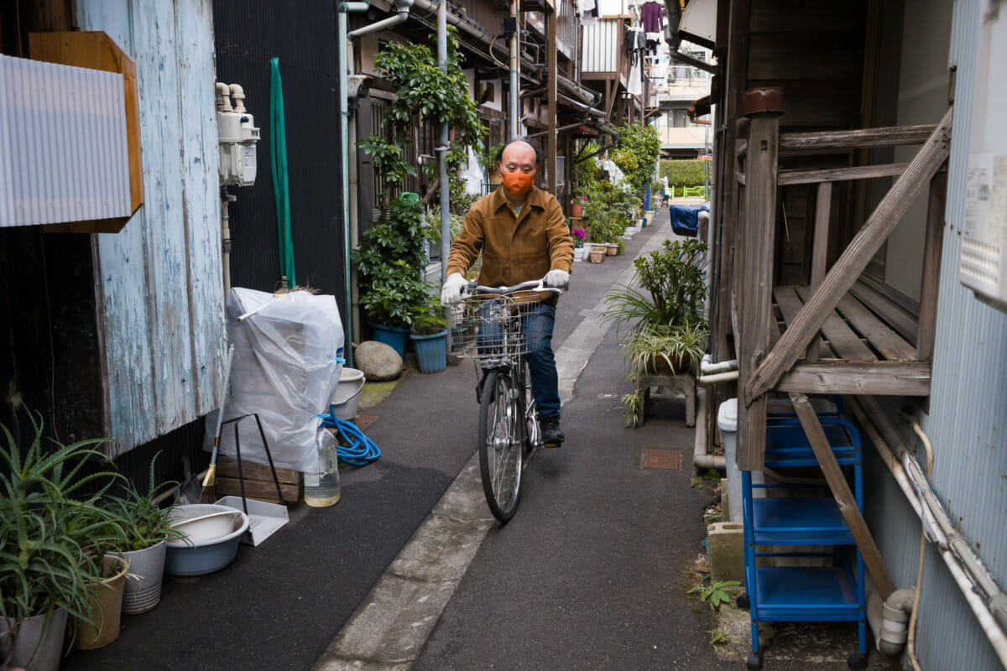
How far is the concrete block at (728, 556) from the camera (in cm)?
422.3
